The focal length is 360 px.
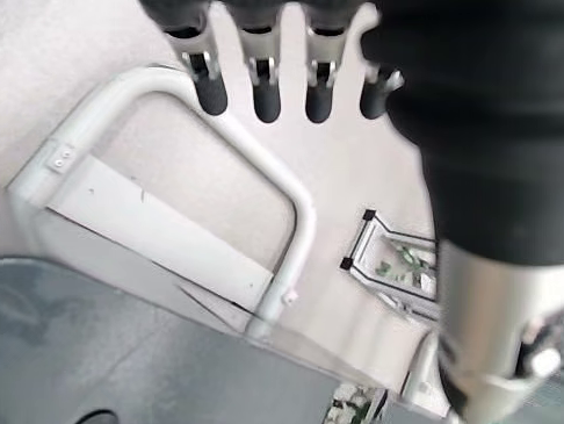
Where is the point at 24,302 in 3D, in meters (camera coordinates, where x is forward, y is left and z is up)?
(0.159, 0.107, -0.038)

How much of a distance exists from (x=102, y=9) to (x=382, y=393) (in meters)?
0.650

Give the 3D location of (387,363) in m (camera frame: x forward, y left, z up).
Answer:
(1.142, -0.341, -0.491)

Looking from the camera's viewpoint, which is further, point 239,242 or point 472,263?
point 239,242

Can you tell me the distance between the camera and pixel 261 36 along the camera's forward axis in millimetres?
136

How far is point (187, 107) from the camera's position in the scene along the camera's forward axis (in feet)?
2.194

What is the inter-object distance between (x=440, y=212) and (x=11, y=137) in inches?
23.95

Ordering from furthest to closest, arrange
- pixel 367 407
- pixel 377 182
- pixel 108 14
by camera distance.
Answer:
pixel 377 182, pixel 108 14, pixel 367 407

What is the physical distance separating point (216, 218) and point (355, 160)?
18.39 inches

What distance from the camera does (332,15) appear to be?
0.335ft

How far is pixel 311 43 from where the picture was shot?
5.83 inches

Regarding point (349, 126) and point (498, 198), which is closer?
point (498, 198)

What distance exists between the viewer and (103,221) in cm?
58.5

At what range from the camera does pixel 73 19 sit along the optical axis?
558 mm

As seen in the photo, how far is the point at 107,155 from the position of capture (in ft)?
1.939

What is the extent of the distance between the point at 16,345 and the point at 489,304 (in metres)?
0.180

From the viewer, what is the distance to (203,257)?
0.702 m

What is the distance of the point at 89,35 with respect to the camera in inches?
22.51

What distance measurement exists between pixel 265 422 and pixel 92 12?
1.996 feet

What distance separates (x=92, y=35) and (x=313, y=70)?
54.3 cm

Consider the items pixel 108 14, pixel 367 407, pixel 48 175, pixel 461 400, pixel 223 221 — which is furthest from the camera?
pixel 223 221

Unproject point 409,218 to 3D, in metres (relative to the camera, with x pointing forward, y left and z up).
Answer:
(1.198, -0.431, -0.024)
